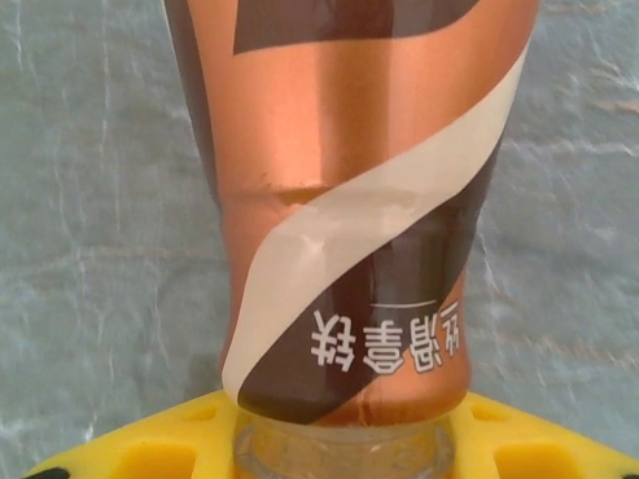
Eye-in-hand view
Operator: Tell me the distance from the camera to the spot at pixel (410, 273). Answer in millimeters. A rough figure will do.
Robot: 65
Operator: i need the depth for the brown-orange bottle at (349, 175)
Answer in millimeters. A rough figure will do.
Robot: 61
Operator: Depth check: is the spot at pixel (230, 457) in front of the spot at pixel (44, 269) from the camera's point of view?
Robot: Yes.
